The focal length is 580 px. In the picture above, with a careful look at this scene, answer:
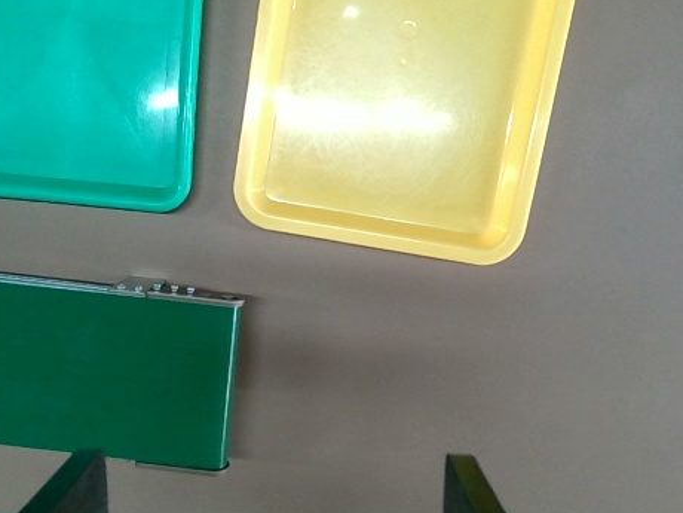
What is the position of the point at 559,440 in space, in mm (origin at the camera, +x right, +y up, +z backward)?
(218, -185, -582)

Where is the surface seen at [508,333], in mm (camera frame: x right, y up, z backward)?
(162, -75, -564)

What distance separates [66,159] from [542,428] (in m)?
0.533

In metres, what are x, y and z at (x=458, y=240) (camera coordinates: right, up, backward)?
(0.107, 0.015, -0.537)

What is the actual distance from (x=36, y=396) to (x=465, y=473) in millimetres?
468

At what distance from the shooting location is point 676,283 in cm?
56.0

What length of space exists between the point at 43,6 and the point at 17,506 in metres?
0.499

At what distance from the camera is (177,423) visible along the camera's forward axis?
19.65 inches

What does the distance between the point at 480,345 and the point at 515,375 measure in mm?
47

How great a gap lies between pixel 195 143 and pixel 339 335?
8.98 inches

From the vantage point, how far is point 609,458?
58.5 cm

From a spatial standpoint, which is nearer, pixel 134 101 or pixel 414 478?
pixel 134 101

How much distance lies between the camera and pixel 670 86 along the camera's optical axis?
533 millimetres

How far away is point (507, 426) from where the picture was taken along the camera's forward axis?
1.897 ft

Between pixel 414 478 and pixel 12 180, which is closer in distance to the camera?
pixel 12 180

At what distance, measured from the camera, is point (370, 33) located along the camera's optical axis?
1.708 feet

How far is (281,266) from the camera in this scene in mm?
550

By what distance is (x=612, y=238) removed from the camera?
1.812 ft

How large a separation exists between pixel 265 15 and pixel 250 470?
43.5 centimetres

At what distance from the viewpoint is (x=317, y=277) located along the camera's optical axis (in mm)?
552

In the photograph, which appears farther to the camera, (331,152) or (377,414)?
(377,414)
